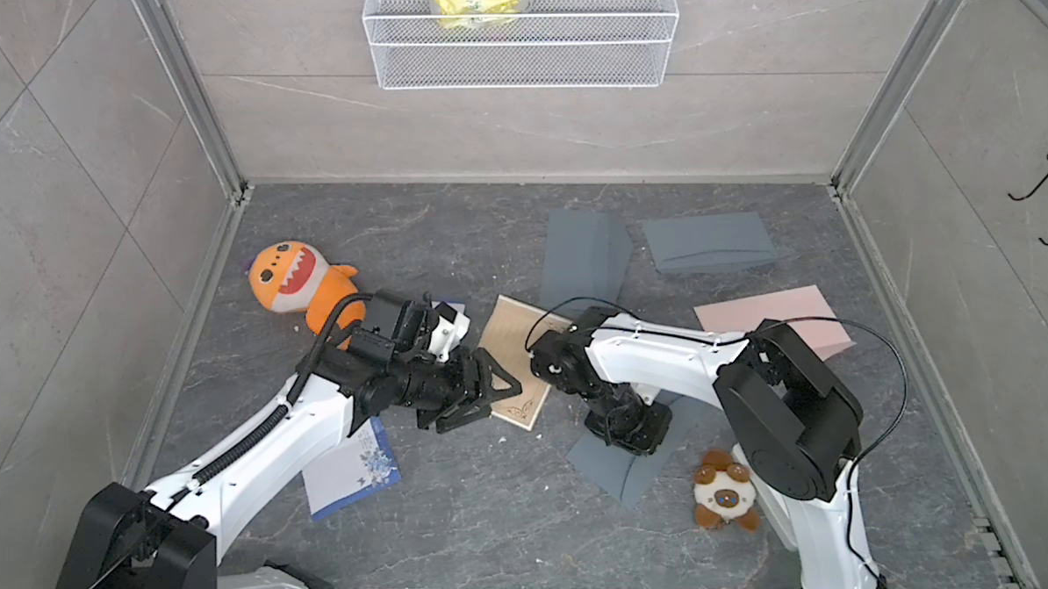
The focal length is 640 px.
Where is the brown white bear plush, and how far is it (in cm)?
(726, 492), 82.9 cm
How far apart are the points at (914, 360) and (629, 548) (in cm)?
58.9
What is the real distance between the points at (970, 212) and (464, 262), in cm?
78.8
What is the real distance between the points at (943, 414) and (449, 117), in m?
0.935
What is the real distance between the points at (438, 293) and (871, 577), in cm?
69.1
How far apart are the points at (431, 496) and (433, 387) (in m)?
0.234
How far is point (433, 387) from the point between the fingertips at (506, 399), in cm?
12.5
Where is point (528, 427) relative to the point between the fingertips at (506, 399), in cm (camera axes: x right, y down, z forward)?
3.2, 6.8, 11.5
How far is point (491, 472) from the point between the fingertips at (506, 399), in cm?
14.3
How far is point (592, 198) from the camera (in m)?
1.213
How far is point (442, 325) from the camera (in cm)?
79.3
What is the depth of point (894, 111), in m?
1.115
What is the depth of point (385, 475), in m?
0.868
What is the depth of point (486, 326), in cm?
102.3
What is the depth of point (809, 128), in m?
1.191
